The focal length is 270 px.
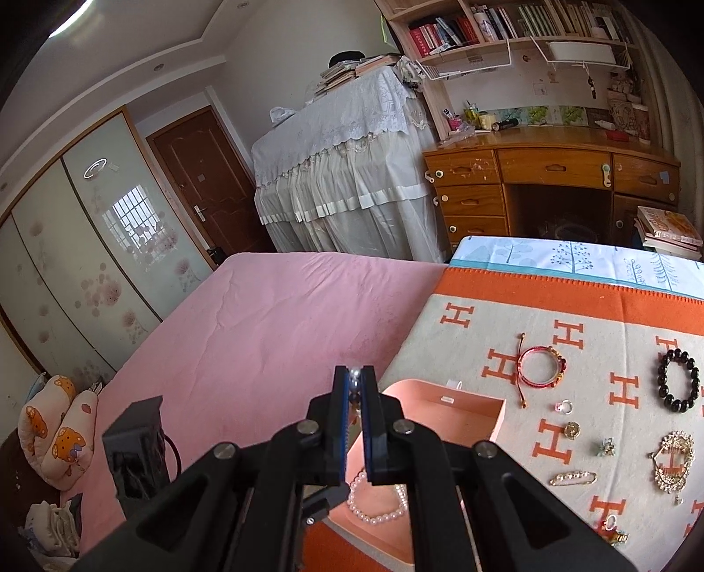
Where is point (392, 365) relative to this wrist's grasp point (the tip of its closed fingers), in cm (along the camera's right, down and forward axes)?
(5.5, 5.1, 24.1)

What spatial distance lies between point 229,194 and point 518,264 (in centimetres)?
321.0

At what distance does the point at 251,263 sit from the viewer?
1.41 metres

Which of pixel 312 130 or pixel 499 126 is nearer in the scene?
pixel 499 126

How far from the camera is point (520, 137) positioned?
0.81 metres

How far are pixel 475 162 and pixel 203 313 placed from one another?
144.4cm

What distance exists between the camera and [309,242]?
1.85 metres

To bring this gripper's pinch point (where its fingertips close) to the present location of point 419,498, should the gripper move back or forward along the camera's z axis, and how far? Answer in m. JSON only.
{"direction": "back", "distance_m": 0.080}

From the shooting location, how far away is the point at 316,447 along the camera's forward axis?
0.237 ft

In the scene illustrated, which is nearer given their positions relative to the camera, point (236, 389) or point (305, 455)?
point (305, 455)

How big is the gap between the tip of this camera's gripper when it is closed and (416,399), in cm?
19.7

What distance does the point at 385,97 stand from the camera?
101.2 centimetres

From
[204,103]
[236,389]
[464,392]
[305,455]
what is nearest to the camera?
[305,455]

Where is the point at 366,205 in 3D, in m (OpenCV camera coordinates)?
(0.068, -0.503, 1.326)

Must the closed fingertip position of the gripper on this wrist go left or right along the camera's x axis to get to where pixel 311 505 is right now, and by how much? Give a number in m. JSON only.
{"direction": "left", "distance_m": 0.027}

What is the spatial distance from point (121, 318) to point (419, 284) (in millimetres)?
2424

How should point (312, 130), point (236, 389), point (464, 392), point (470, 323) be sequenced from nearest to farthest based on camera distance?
point (464, 392) → point (470, 323) → point (236, 389) → point (312, 130)

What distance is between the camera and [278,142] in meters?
1.70

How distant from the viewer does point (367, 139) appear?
3.804ft

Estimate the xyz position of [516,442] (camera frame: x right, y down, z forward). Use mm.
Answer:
(170, 145, 214)

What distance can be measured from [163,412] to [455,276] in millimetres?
1003

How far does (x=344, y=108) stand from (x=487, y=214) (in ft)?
3.08

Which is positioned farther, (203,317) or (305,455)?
(203,317)

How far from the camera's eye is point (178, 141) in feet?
7.15

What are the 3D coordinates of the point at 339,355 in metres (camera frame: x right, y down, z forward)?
(-0.032, 0.121, 0.618)

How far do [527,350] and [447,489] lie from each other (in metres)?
0.30

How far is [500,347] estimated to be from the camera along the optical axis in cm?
31.1
